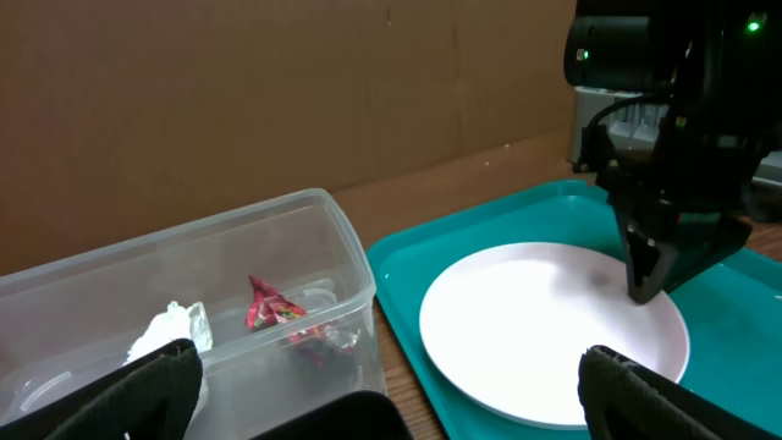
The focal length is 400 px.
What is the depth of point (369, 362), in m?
0.249
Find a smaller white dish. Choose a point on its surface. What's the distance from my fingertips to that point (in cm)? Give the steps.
Where the fingertips would meet: at (388, 361), depth ≈ 9.5 cm
Smaller white dish: at (528, 301), depth ≈ 33.6 cm
Ahead = object depth − fingertip depth = 33.6 − 9.5 = 24.1 cm
Right of the fingertips ≈ 11.7 cm
Down from the fingertips ≈ 3.4 cm
Total distance = √(ahead² + right² + down²) = √(24.1² + 11.7² + 3.4²) = 27.0 cm
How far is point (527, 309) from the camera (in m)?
0.329
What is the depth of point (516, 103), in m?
0.657
